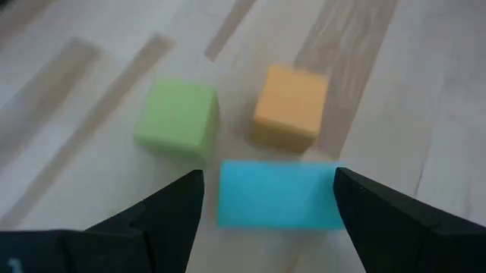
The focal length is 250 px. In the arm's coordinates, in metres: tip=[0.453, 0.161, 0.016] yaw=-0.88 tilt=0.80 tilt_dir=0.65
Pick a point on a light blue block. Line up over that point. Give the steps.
Light blue block: pixel (277, 195)
Spot straight below the gripper: (270, 180)
Offset right in the image ≈ 0.002 m
Offset up in the image ≈ -0.007 m
Image right, in the arm's axes = (cos(yaw), sin(yaw)) = (cos(-0.88), sin(-0.88)) = (0.637, -0.771)
Image up, in the arm's axes = (-sin(yaw), cos(yaw)) = (0.771, 0.637)
Move = offset right × image right + offset up × image up = 0.002 × (0.637, -0.771) + (-0.007) × (0.771, 0.637) = (-0.004, -0.006) m
Goal = tip + move = (0.453, 0.161) + (-0.004, -0.006) = (0.449, 0.155) m
Distance to move = √((-0.004)² + (-0.006)²) = 0.007 m
Already lined up (within 0.02 m)? 0.007 < 0.02, so yes
